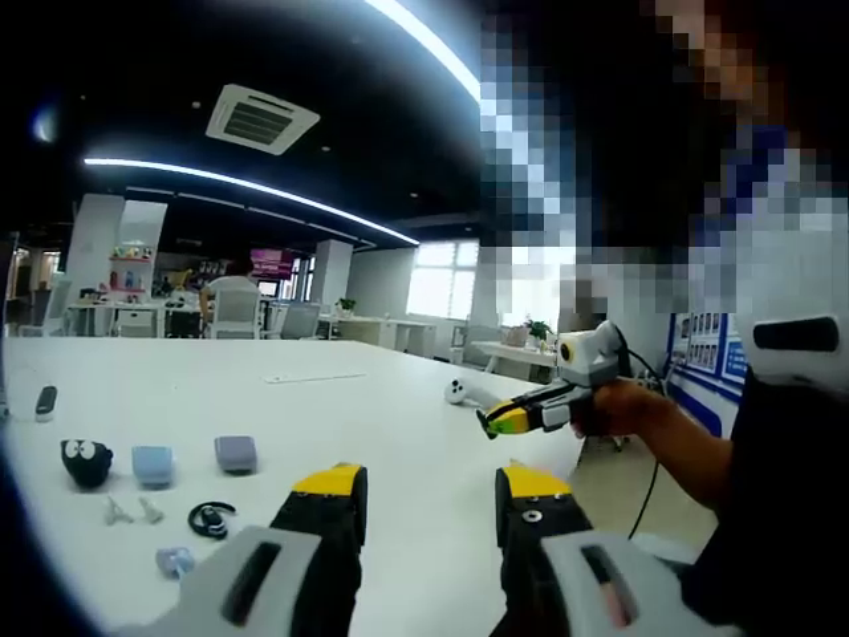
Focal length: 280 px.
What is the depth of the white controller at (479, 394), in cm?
61.8
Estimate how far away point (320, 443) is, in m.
0.34
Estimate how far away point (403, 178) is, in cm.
312.4
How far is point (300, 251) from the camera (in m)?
5.85
